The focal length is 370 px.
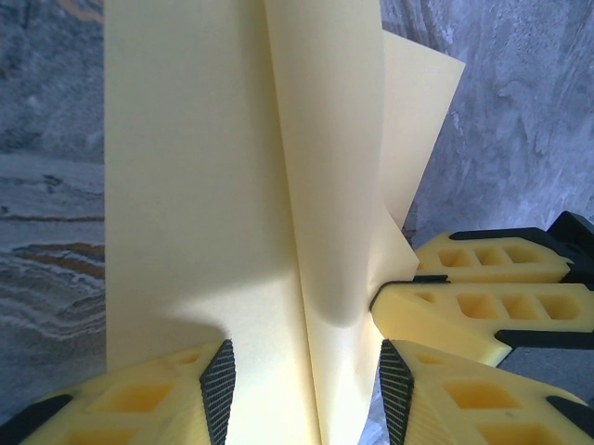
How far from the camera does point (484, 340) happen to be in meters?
0.098

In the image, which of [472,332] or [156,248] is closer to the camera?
[156,248]

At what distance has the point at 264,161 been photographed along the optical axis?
0.078 meters

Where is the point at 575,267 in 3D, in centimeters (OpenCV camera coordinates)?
(9.1, 1.5, 11.9)

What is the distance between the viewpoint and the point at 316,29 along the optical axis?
0.214ft

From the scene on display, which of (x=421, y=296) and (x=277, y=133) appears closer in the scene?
(x=277, y=133)

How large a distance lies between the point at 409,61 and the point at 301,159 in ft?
0.153

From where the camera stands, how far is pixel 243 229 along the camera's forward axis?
0.082m

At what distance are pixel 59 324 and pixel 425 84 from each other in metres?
0.108

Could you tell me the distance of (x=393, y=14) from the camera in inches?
3.46

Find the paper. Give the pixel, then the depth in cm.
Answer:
(204, 184), 7.0 cm

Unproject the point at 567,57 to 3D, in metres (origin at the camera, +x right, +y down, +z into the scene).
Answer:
(0.143, -0.090, 0.194)

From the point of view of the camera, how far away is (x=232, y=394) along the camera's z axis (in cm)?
9.6

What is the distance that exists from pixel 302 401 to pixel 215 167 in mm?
104

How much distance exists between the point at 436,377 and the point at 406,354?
0.011 m

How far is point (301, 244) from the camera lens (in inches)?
3.72

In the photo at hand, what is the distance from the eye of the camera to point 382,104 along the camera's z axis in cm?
8.9

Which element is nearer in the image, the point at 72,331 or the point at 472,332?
the point at 72,331
